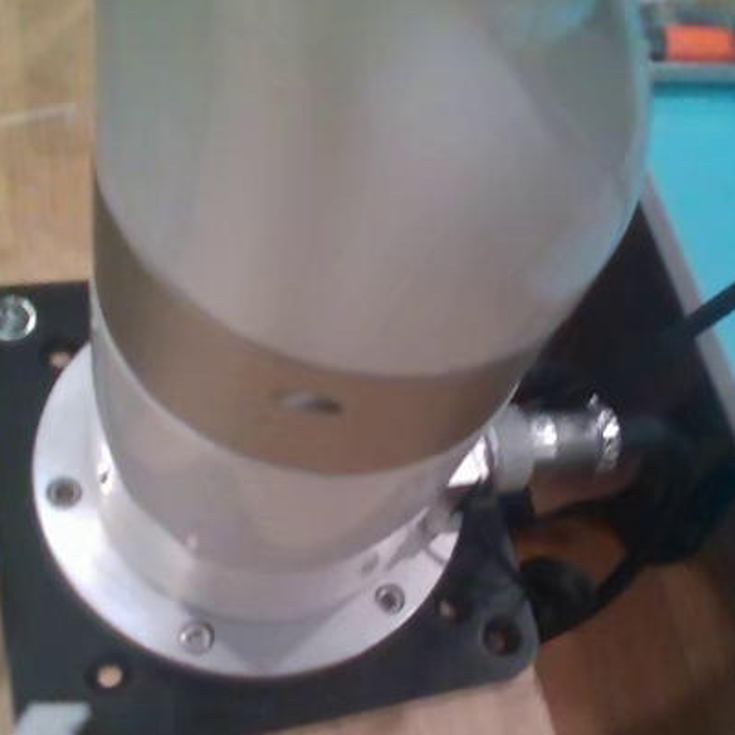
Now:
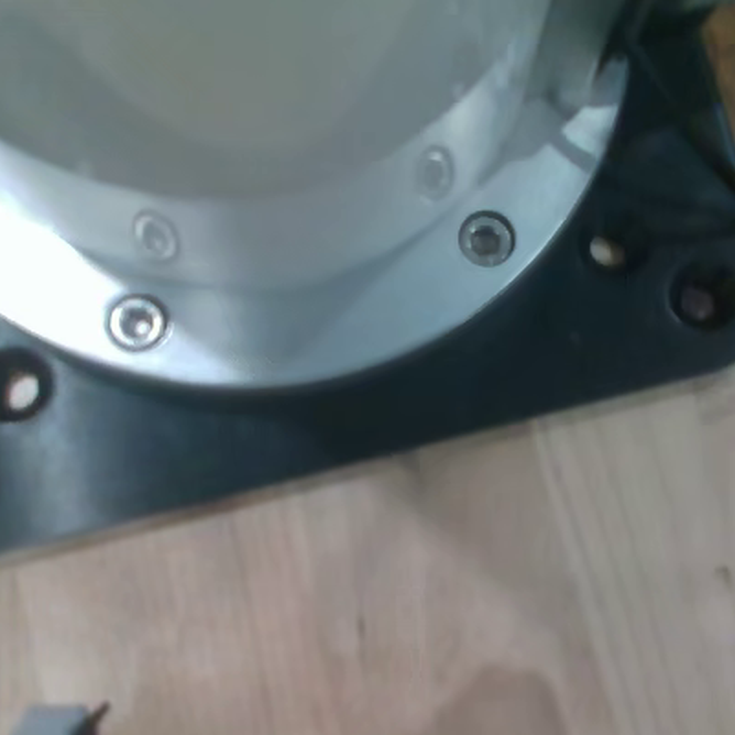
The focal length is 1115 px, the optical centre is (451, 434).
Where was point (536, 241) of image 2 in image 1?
[415, 601]
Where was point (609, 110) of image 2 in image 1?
[453, 536]
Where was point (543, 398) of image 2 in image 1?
[414, 690]
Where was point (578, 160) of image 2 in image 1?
[437, 560]
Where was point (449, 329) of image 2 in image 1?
[373, 646]
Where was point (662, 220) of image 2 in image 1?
[479, 594]
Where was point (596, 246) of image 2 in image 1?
[442, 605]
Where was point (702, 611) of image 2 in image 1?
out of view
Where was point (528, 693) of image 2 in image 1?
out of view
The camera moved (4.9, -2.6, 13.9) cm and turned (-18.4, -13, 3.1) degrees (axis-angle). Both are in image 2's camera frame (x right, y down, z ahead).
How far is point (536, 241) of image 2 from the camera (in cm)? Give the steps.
Match in image 1: (415, 601)
Lens distortion: small
With the camera's turn undone = (415, 601) rotated by (18.4, 13, -3.1) degrees = (673, 233)
Parallax in x = 673 - 536 = 137 px
Pixels from centre = 673 - 451 = 222 px
Depth = (focal length × move right - pixels from centre × move ahead) / parallax = (1115 × 4.9 - 222 × 13.9) / 137 = (5463.5 - 3085.8) / 137 = 2377.7 / 137 = 17.4 cm
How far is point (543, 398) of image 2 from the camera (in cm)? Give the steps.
Match in image 1: (414, 690)
Lens distortion: small
With the camera's turn undone = (414, 690) rotated by (18.4, 13, -3.1) degrees = (674, 322)
Parallax in x = 674 - 543 = 131 px
Pixels from centre = 674 - 451 = 223 px
Depth = (focal length × move right - pixels from centre × move ahead) / parallax = (1115 × 4.9 - 223 × 13.9) / 131 = (5463.5 - 3099.7) / 131 = 2363.8 / 131 = 18.0 cm
